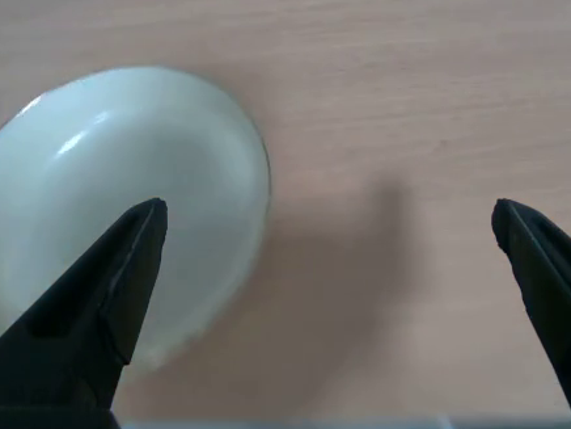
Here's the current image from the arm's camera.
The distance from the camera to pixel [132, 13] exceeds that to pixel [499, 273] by 3.4 inches.
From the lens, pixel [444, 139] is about 8.2 inches away.
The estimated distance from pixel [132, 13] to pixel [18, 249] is 6.1 inches.
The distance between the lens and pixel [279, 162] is 8.5 inches.
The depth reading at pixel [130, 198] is 8.6 inches.
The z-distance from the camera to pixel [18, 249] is 8.1 inches.
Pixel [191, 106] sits 8.6 inches from the camera.
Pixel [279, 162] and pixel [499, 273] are 4.5 inches apart.
